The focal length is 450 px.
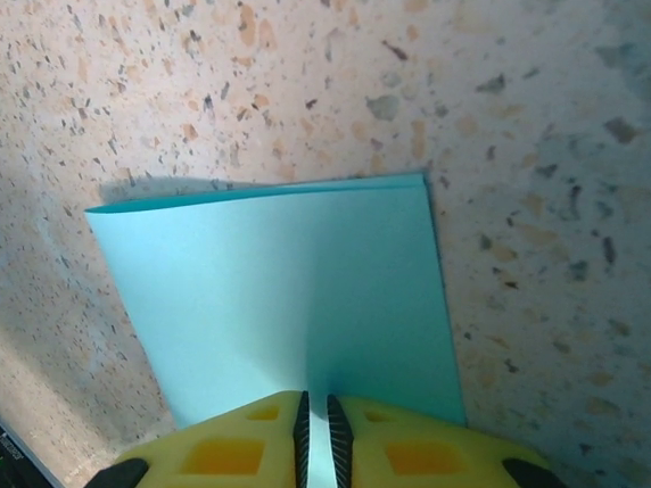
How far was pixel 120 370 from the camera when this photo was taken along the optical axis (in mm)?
163

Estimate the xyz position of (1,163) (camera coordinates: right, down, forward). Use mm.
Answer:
(-114, -28, 153)

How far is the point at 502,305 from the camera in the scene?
2.41 inches

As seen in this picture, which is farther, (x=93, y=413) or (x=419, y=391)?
(x=93, y=413)

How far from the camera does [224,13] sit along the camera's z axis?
0.070m

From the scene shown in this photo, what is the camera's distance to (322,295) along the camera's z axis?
0.081 metres

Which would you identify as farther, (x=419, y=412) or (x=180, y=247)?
(x=180, y=247)

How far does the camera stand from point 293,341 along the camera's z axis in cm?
9.2

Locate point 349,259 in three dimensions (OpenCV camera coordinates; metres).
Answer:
(0.004, 0.003, 0.074)

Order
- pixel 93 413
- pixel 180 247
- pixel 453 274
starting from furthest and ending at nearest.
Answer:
1. pixel 93 413
2. pixel 180 247
3. pixel 453 274

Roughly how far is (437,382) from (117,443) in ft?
0.620

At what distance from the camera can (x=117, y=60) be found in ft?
0.298

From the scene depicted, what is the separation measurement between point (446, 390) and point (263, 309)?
0.040 metres

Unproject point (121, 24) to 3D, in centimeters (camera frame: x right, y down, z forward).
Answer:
(-4.0, -4.3, 8.6)

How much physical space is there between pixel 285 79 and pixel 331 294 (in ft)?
0.120

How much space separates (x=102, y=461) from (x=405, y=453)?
9.07 inches

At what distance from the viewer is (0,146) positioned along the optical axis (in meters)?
0.148

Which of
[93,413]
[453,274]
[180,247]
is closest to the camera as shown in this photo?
[453,274]

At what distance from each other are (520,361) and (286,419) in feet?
0.127

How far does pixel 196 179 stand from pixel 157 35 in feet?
0.089

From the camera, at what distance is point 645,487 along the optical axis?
0.194ft

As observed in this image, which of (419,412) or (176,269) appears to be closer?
(419,412)

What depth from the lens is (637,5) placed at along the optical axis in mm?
41
